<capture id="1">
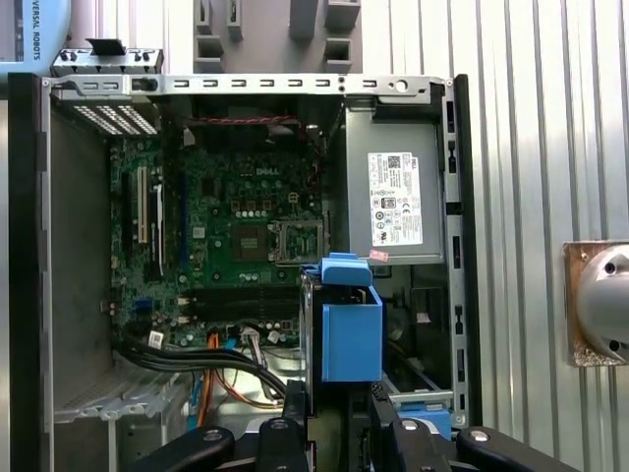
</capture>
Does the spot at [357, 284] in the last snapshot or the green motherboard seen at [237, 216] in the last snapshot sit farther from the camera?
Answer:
green motherboard seen at [237, 216] in the last snapshot
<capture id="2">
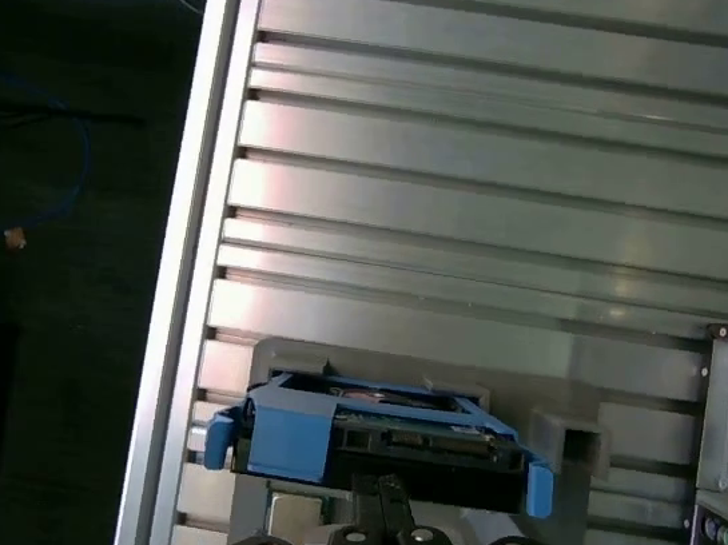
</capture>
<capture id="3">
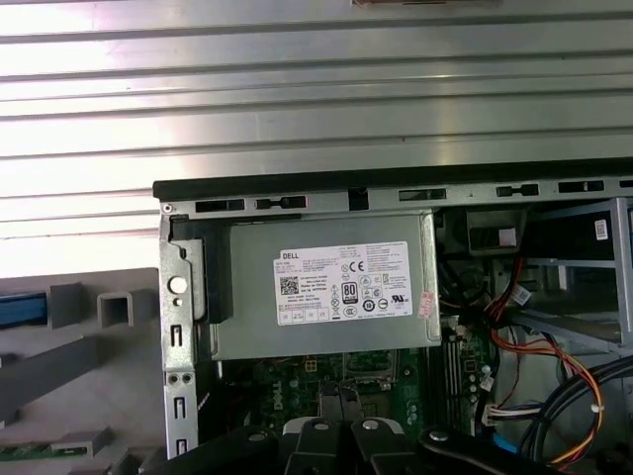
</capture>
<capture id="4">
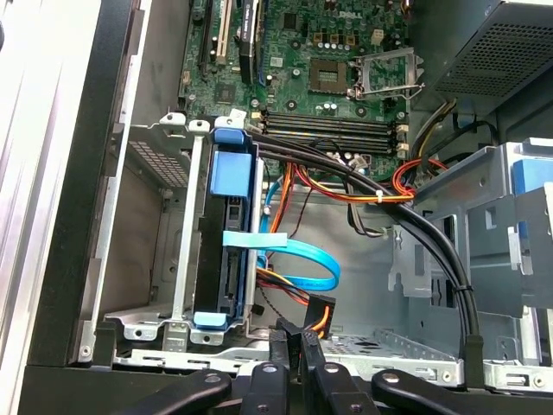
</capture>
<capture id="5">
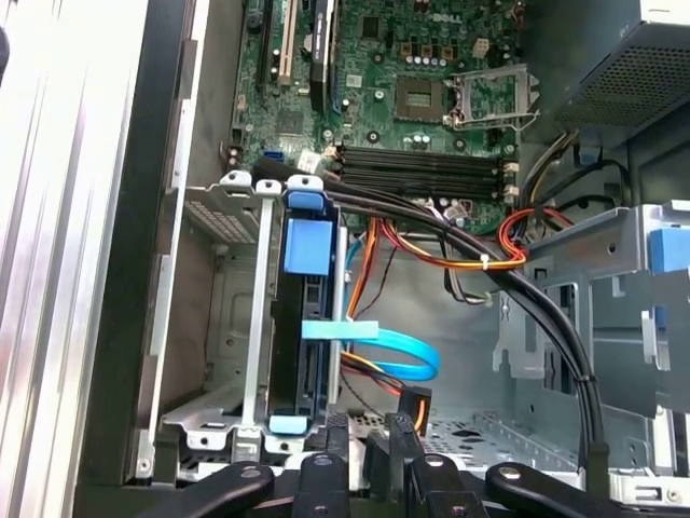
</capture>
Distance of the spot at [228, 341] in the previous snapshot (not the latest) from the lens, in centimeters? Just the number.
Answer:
19.1
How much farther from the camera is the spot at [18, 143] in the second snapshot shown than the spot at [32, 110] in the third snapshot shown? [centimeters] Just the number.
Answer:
77.6
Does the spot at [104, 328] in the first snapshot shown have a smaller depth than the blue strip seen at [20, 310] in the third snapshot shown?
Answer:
No.
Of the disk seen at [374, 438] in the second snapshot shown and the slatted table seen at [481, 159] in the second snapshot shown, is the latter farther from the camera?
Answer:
Yes.
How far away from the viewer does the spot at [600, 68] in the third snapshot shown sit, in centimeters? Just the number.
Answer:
39.2
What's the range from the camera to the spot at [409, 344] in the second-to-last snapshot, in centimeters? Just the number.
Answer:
24.8
